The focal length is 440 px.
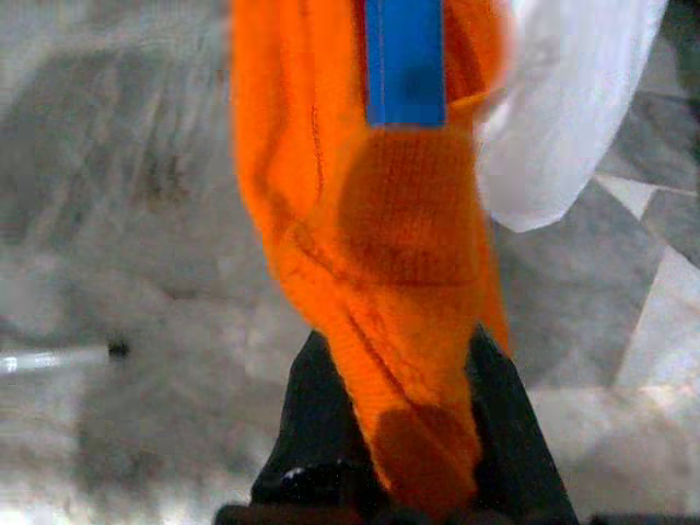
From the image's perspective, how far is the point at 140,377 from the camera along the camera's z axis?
32.19 inches

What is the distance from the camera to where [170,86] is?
1.23 metres

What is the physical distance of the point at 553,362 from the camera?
30.47 inches

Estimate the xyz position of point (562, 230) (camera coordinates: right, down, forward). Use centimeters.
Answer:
(43.2, -5.7, 90.7)

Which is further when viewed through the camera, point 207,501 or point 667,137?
point 667,137

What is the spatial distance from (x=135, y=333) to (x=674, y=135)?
4.075 feet

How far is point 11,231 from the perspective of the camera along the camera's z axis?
3.291 feet

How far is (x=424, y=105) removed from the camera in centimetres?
6.2

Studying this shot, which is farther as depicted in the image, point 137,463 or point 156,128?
point 156,128

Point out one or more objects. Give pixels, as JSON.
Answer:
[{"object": "blue hanger strip", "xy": [406, 59]}]

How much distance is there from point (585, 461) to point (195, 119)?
112.8 centimetres

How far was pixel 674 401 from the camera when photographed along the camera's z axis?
73.3cm

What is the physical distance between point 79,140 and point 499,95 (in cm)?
132.2

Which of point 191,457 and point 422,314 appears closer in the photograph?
point 422,314

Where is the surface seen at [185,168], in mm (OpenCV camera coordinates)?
(-398, -213, 1063)

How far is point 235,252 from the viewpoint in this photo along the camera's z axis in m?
0.94

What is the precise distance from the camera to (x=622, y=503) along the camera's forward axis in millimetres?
672
